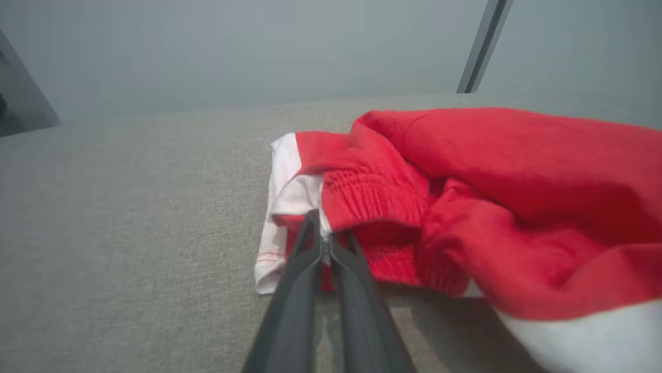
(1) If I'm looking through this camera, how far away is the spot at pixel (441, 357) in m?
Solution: 0.114 m
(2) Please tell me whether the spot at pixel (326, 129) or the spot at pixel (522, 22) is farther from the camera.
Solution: the spot at pixel (522, 22)
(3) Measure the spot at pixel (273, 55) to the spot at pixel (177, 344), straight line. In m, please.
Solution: 0.511 m
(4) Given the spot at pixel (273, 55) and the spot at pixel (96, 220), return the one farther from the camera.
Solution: the spot at pixel (273, 55)
